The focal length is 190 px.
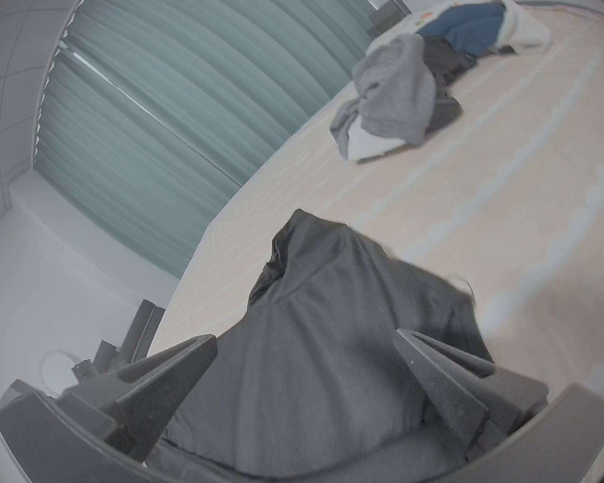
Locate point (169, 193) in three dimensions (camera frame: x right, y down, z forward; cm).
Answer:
(-120.4, -43.7, 151.8)

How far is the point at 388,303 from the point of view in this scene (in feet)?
0.44

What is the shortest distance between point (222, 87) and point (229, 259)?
130.4 cm

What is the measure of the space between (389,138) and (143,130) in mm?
1820

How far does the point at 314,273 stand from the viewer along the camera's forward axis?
0.690 feet

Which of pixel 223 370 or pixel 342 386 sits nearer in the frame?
pixel 342 386

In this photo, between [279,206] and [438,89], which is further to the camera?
[279,206]

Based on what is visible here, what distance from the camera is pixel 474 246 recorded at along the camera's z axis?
0.373 ft

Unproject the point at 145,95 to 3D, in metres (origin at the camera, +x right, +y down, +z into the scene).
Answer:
(-1.168, -1.089, 0.975)

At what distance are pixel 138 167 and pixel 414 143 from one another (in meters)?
1.99

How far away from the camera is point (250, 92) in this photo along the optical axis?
1.12 metres

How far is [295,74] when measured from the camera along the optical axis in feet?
3.50

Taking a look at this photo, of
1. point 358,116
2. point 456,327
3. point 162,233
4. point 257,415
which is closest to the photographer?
point 456,327

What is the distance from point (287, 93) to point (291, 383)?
5.017ft

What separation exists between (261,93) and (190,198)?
1.07 metres

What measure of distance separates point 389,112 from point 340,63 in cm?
137.3

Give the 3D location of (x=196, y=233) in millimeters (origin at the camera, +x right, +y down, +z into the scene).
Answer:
(-1075, -81, 1837)

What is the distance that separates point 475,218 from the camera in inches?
4.83

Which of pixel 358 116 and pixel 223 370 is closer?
pixel 223 370

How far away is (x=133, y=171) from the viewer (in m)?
1.33

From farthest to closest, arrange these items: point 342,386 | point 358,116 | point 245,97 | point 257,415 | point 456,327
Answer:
point 245,97, point 358,116, point 257,415, point 342,386, point 456,327

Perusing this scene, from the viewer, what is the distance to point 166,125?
45.68 inches

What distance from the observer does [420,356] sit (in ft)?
0.21
